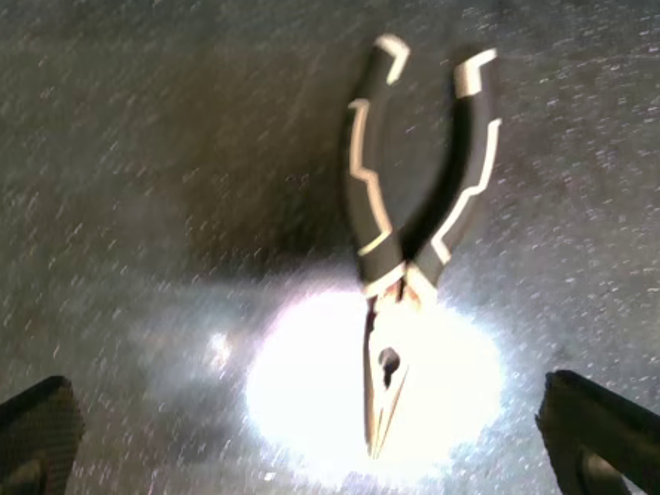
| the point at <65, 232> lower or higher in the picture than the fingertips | higher |
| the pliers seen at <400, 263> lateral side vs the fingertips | right |
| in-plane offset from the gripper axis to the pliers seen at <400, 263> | right: 0.034 metres, down: 0.023 metres |
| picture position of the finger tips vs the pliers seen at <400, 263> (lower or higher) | lower |
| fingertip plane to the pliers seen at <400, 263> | 0.097 metres |
